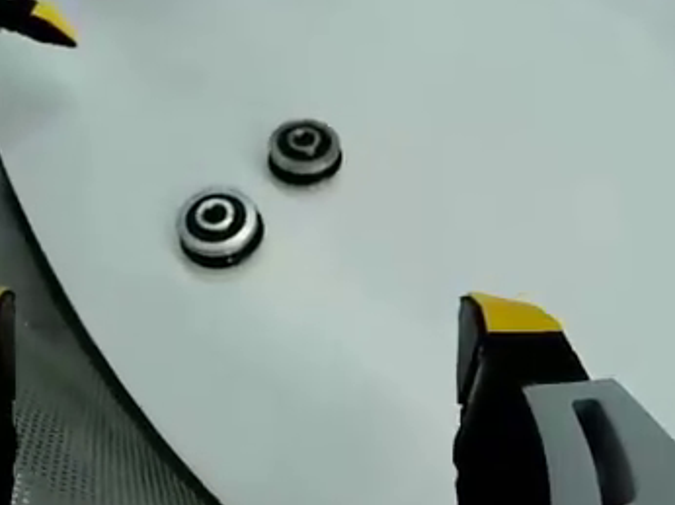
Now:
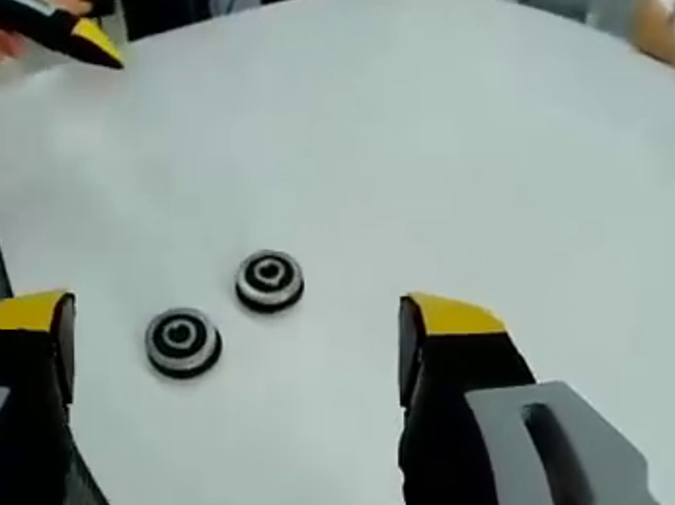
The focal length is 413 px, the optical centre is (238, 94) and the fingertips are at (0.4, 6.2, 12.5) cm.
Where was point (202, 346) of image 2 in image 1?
[242, 226]
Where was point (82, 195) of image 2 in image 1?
[89, 98]
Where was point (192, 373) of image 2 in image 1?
[231, 260]
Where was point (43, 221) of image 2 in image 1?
[49, 130]
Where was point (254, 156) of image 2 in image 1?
[266, 38]
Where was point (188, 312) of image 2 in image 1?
[222, 191]
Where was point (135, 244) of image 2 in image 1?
[152, 132]
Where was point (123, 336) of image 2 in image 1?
[153, 224]
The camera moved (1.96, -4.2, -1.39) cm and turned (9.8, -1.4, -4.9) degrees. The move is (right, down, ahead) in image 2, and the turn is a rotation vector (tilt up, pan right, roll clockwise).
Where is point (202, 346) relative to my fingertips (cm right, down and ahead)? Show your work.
Same point in image 1: (242, 226)
Lens distortion: too large to triangulate
Estimated depth ≈ 20.1 cm
Right of the camera ≈ -2.0 cm
Down from the camera ≈ 14.2 cm
From the fingertips = (right, down, depth) - fingertips = (-2.0, 14.2, 20.1) - (0.4, 6.2, 12.5) = (-2.4, 8.0, 7.6) cm
Would the fingertips close on that exact spot? no
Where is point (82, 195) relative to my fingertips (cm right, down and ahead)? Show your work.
Same point in image 1: (89, 98)
Lens distortion: too large to triangulate
Estimated depth ≈ 34.8 cm
Right of the camera ≈ -14.1 cm
Down from the camera ≈ 9.2 cm
From the fingertips = (right, down, depth) - fingertips = (-14.1, 9.2, 34.8) - (0.4, 6.2, 12.5) = (-14.5, 3.0, 22.3) cm
Would the fingertips close on that exact spot? no
